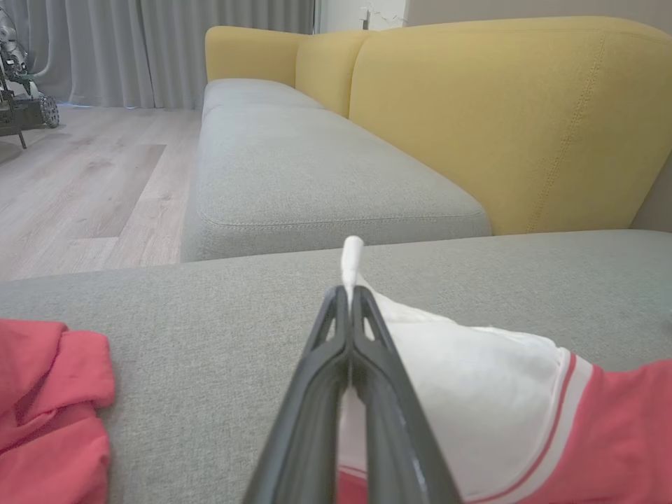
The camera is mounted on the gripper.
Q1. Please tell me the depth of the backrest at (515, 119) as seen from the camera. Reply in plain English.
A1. 63.7 centimeters or so.

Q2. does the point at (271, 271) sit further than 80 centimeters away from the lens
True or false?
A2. False

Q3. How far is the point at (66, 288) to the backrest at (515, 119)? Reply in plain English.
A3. They're about 72.3 centimeters apart.

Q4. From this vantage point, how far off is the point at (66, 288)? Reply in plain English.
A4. 30.3 centimeters.

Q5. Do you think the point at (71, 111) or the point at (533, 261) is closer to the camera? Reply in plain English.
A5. The point at (533, 261) is closest.

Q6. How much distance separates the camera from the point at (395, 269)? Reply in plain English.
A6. It's about 34.5 centimeters away.

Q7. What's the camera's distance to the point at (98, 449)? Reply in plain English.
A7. Close to 15.6 centimeters.

